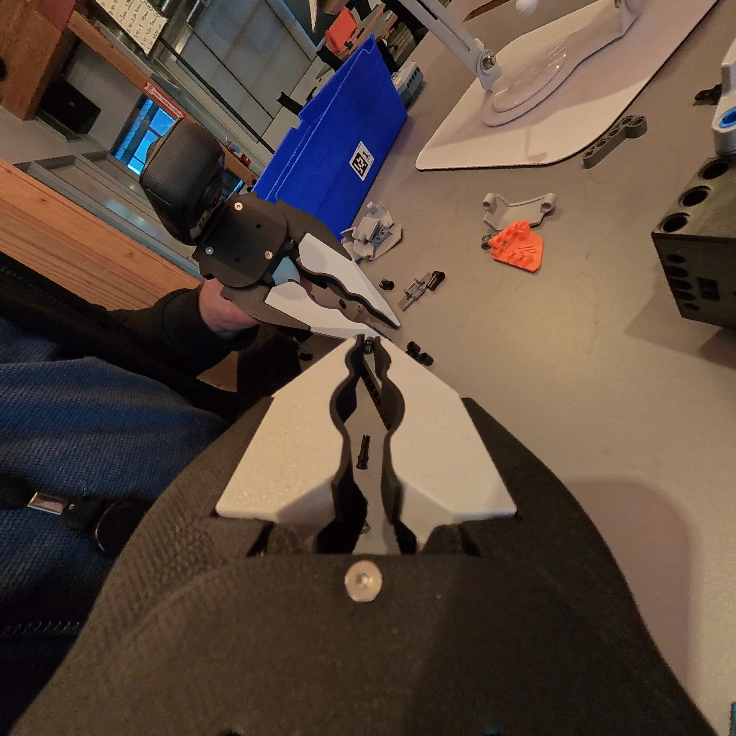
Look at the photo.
The blue bin seen at (338,131) — depth? Answer: 15.5 inches
is the surface at (569,405) more distant from the lens than the surface at (696,573)
Return a boolean. Answer: True
How far off is the surface at (497,170) from whoever took this picture? Answer: 10.5 inches
What distance is the surface at (226,153) from the camera at? Answer: 159.0 inches
Depth-wise, which is further back, the surface at (268,205) or the surface at (532,371)? Answer: The surface at (268,205)
